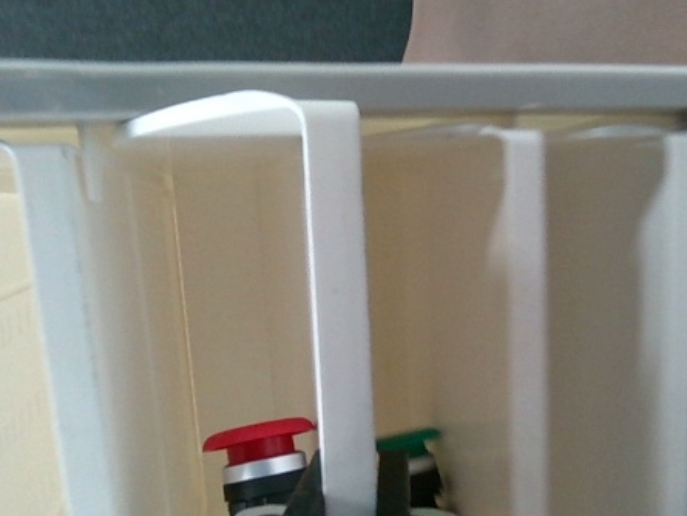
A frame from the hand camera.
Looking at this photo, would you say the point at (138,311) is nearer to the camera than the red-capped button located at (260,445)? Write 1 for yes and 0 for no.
0
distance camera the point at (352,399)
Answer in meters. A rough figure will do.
0.13 m
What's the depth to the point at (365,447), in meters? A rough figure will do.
0.13 m
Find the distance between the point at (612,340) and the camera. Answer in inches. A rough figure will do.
9 in
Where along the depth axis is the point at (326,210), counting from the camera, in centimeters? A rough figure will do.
13 cm
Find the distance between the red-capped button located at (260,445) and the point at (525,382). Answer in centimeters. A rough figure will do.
9 cm
